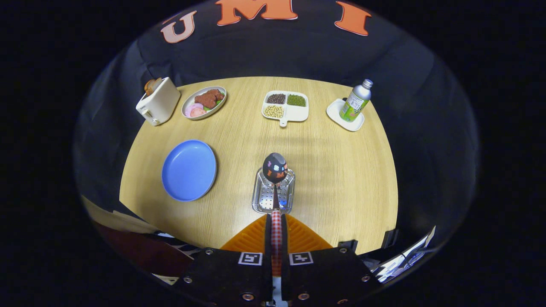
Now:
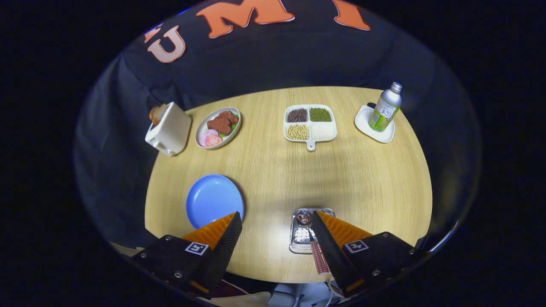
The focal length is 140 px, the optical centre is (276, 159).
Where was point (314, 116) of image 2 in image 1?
[291, 101]
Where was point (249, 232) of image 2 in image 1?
[218, 197]
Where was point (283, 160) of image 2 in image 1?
[257, 133]
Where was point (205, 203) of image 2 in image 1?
[181, 166]
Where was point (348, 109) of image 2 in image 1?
[323, 99]
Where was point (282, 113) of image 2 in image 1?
[263, 95]
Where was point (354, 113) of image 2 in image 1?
[328, 103]
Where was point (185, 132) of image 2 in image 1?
[173, 104]
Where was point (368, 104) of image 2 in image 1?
[343, 98]
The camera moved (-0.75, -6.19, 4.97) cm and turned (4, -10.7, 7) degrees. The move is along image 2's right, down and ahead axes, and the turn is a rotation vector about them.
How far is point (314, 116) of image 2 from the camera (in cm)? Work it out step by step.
Match in image 1: (291, 101)
Lens distortion: too large to triangulate
Estimated depth ≈ 40.8 cm
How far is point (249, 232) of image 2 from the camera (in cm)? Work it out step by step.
Match in image 1: (218, 197)
Lens distortion: too large to triangulate
Estimated depth ≈ 30.0 cm
